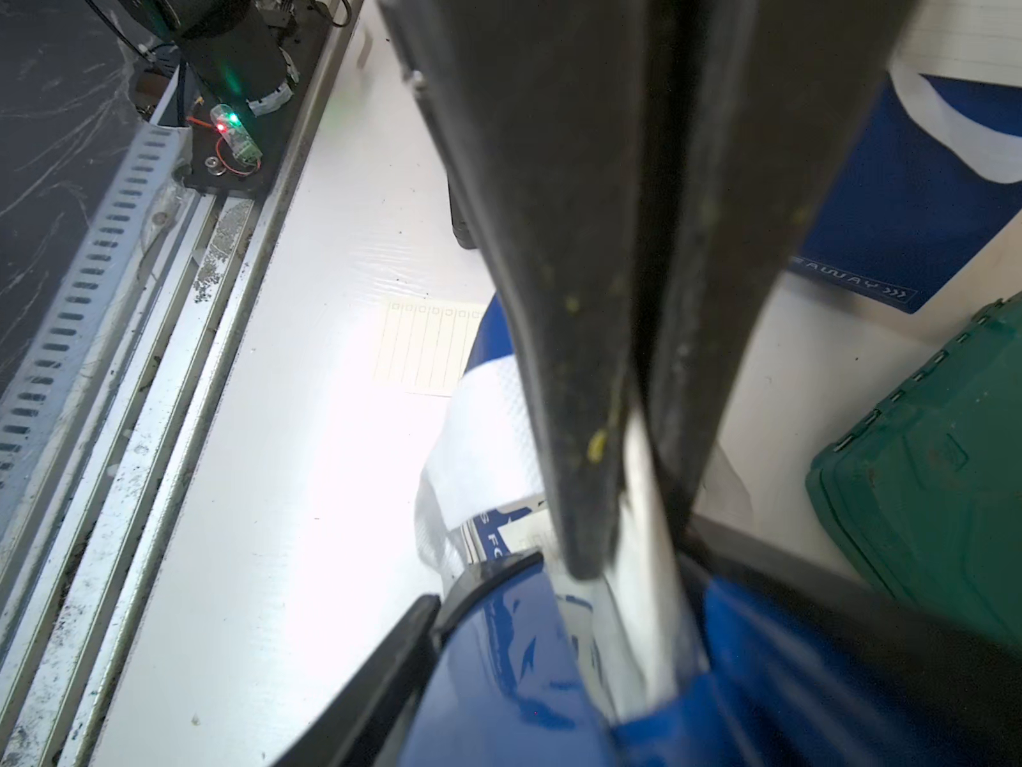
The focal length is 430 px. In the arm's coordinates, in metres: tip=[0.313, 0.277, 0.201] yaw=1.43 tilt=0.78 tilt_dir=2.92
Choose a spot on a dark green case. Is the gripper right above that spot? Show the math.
Dark green case: at (990, 496)
Where the gripper would land: (546, 556)
Gap right in the image ≈ 0.251 m
Gap up in the image ≈ 0.036 m
Image right, in the arm's axes = (cos(yaw), sin(yaw)) = (cos(1.43), sin(1.43)) = (0.140, 0.990)
Image up, in the arm's axes = (-sin(yaw), cos(yaw)) = (-0.990, 0.140)
Move = gap right × image right + gap up × image up = 0.251 × (0.140, 0.990) + 0.036 × (-0.990, 0.140) = (0.000, 0.254) m
New position = tip + move = (0.313, 0.277) + (0.000, 0.254) = (0.313, 0.531) m
Distance to move = √(0.000² + 0.254²) = 0.254 m
Lined up (within 0.02 m)? 0.254 ≥ 0.02, so no
